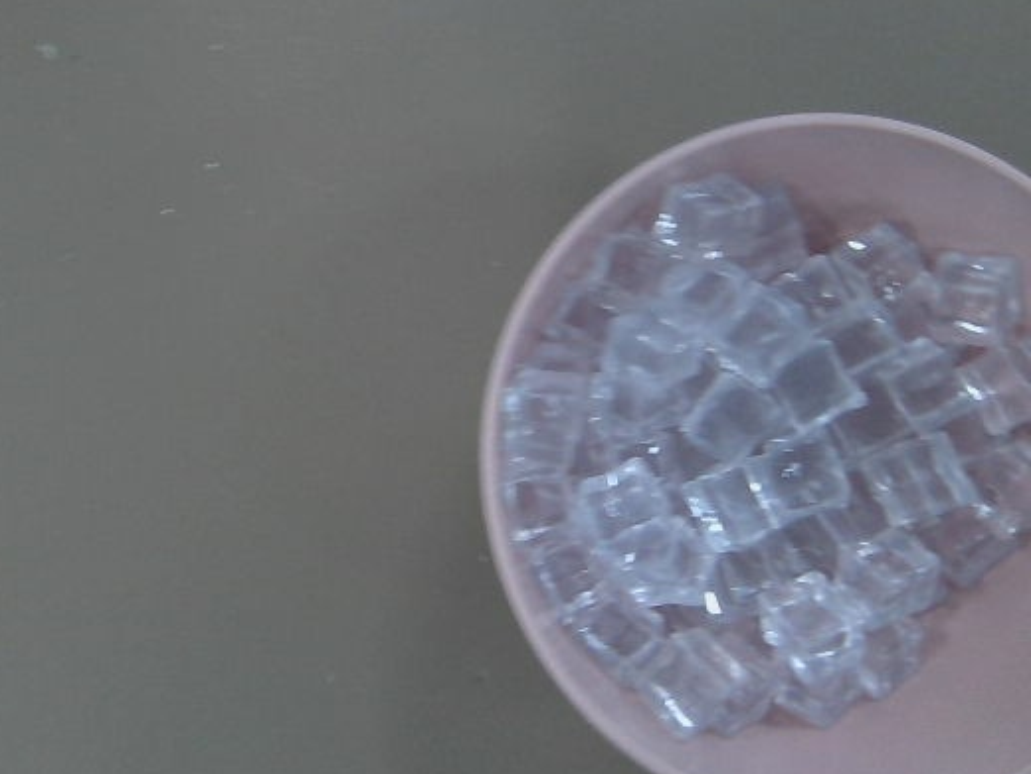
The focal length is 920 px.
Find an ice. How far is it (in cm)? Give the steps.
Position in the image: (976, 309)
Endpoints: (972, 343), (980, 256)
Size in the image = sqrt((980 - 972)**2 + (343 - 256)**2) = 87 px
Actual size ~ 2.6 cm
Depth = focal length * actual size / size in the image = 920 * 2.6 / 87 = 27.5 cm
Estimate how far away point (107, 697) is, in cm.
33.1
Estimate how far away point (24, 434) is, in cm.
34.2
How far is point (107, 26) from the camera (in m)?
0.361
